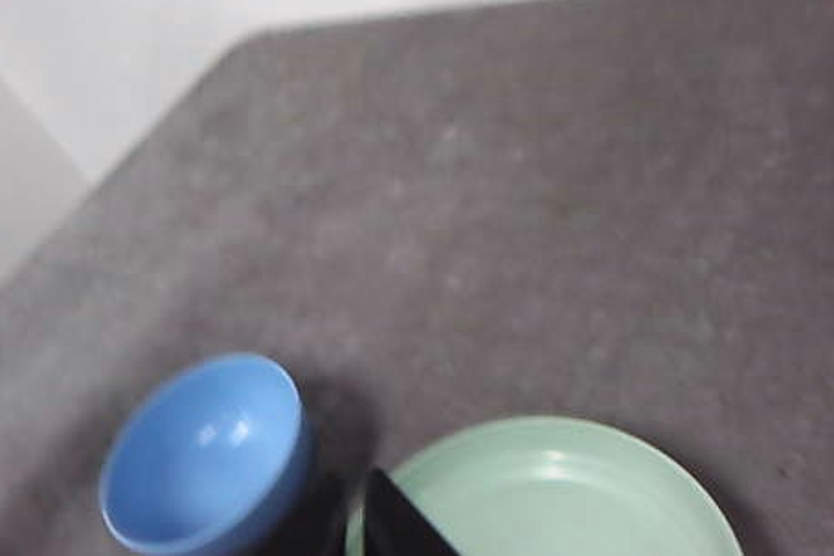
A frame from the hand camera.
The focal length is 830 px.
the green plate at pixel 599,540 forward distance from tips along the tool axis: 0.23 metres.
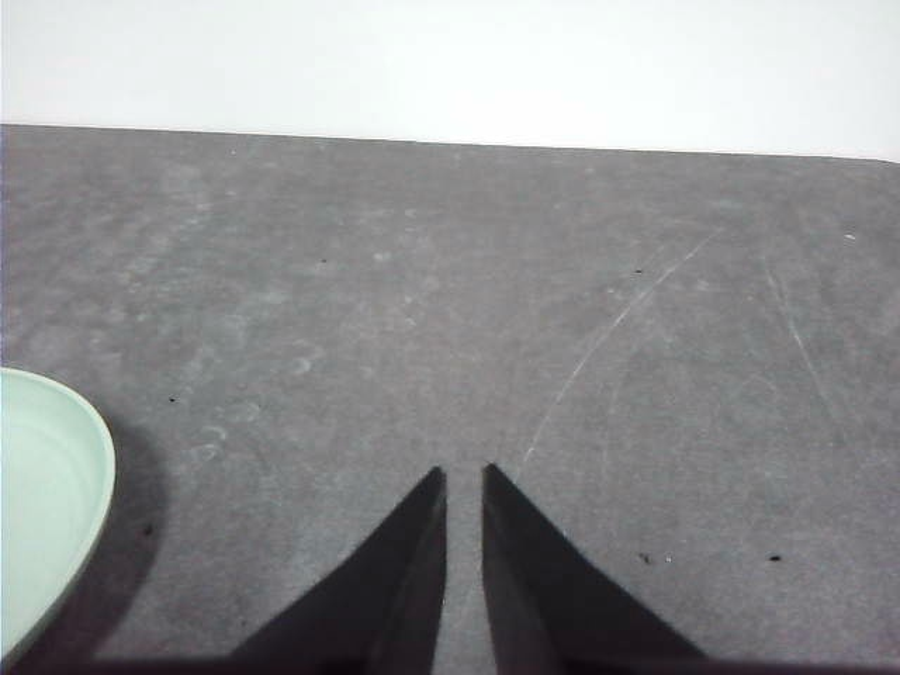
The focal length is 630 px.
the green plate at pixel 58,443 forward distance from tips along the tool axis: 0.13 metres.
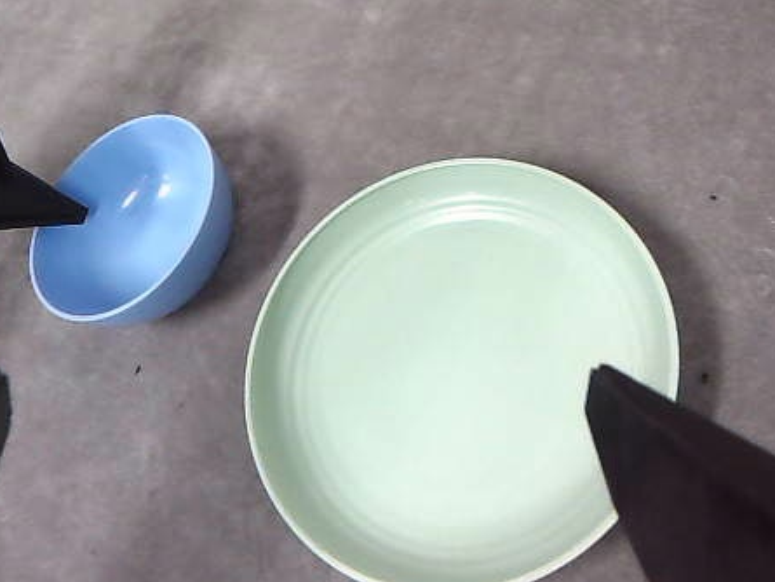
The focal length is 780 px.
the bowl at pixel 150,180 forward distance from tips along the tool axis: 0.38 metres.
